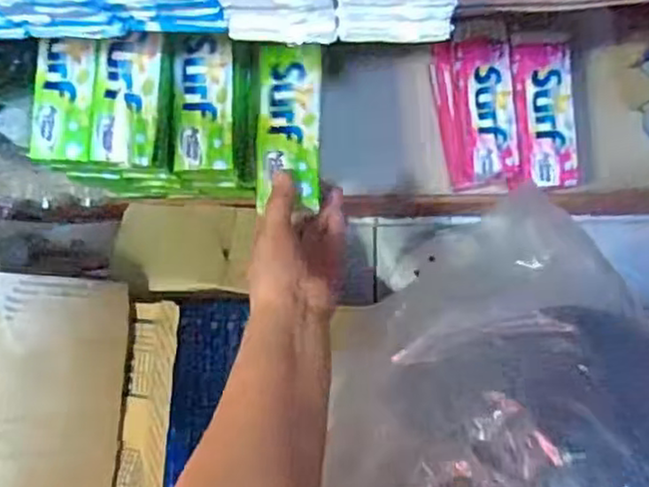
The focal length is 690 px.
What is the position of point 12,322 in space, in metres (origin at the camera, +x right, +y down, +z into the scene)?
(-0.246, 0.063, 0.538)

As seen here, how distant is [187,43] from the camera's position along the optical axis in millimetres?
570

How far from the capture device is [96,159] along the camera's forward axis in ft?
1.761

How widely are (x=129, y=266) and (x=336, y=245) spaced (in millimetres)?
215

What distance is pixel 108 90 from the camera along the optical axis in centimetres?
53.4

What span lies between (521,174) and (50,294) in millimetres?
429

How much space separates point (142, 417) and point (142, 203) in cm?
21.1

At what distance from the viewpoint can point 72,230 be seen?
841mm

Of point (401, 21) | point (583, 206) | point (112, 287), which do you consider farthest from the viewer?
point (583, 206)

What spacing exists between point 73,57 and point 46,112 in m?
0.048

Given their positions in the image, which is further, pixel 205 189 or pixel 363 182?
pixel 363 182

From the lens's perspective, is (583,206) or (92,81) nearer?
(92,81)

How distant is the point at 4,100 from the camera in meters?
0.578

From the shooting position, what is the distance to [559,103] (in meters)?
0.651

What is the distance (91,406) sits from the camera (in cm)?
58.7

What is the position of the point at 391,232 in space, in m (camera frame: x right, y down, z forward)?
(0.076, -0.013, 0.790)

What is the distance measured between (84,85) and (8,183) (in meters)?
0.209

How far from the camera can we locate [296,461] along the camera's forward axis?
401 mm

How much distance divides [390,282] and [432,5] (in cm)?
44.4

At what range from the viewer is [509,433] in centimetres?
33.4

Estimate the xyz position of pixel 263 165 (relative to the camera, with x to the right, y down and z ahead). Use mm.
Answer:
(-49, -63, 558)

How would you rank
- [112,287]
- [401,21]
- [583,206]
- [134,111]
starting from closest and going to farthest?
[401,21], [134,111], [112,287], [583,206]

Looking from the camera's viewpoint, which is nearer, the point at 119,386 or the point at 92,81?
the point at 92,81
